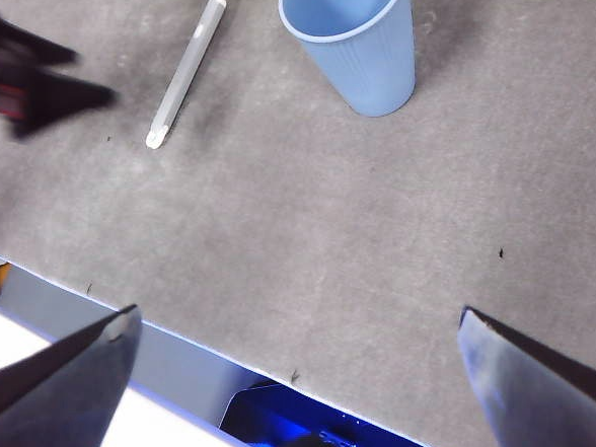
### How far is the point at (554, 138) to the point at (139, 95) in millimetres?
Measured in 3D, the distance from the point at (554, 138) to the point at (139, 95) is 388 millimeters.

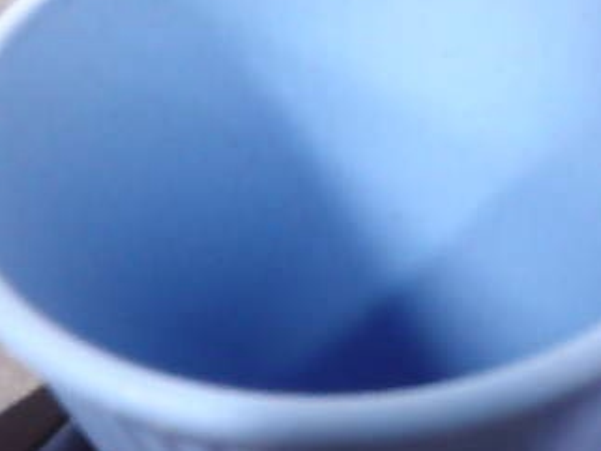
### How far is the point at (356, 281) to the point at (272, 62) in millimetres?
Measured in 3D, the distance from the point at (356, 281) to the point at (272, 62) is 43 millimeters.

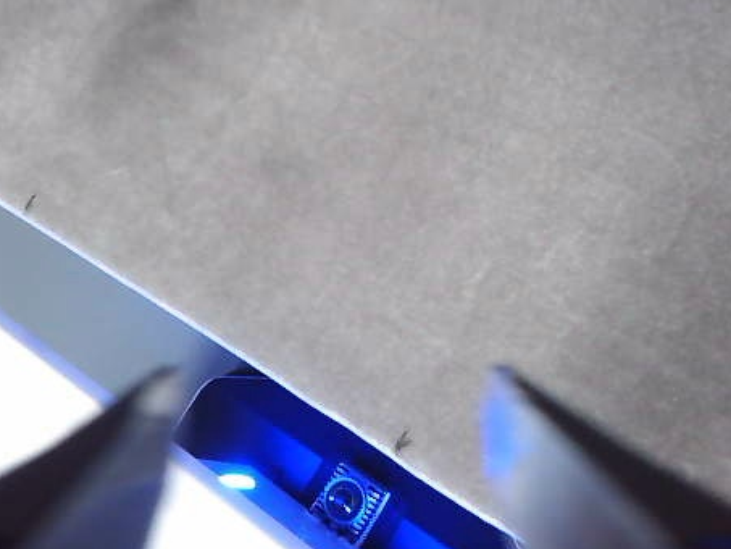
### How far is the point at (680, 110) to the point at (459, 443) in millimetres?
Measured in 3D, the distance from the point at (680, 110) to the point at (459, 443) is 154 millimeters.

